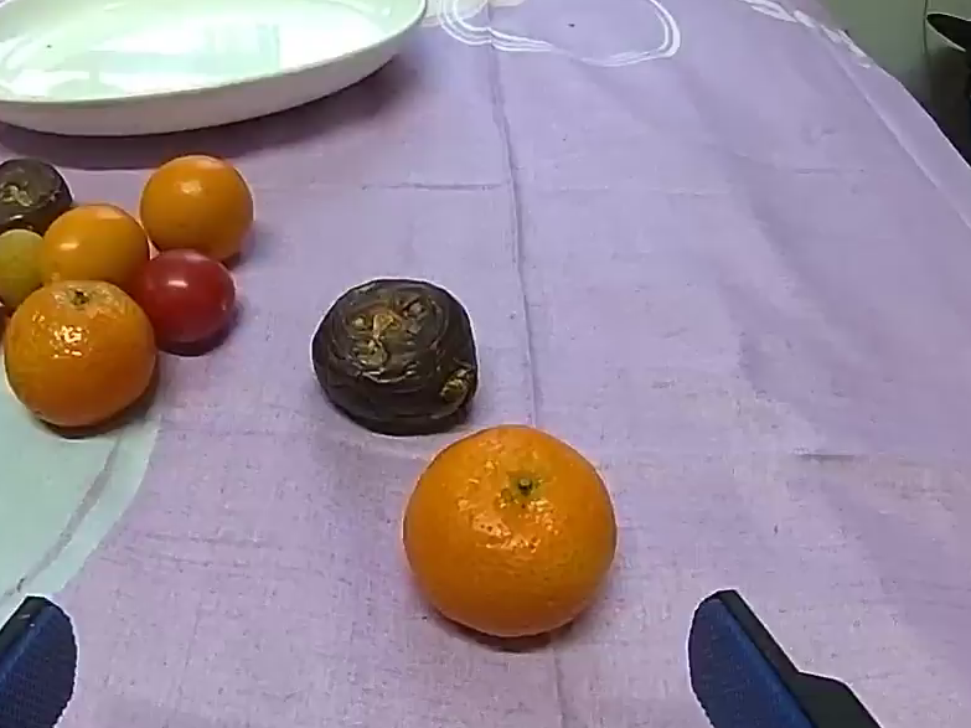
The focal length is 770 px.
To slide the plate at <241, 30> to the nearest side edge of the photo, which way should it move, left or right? Left.
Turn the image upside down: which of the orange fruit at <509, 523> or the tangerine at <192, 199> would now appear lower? The tangerine.
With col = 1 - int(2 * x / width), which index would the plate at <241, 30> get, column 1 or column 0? Column 1.
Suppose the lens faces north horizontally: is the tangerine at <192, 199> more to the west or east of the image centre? West.
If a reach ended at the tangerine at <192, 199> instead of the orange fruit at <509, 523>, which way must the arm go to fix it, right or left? Right.
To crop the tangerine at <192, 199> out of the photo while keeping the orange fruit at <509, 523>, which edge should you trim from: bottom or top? Top.
